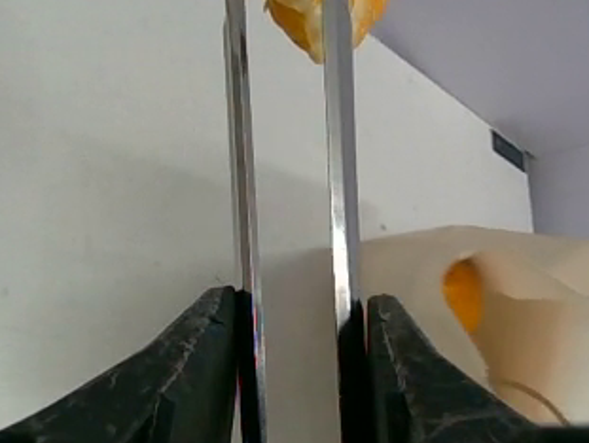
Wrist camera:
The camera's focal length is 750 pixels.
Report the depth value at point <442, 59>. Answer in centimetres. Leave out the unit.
87.3
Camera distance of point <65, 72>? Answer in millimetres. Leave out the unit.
492
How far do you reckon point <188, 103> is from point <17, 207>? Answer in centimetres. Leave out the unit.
17.2
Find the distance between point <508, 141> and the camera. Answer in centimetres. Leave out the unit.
107.0
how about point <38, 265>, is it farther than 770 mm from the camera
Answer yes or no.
No.
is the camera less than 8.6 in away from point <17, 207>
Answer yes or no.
No.
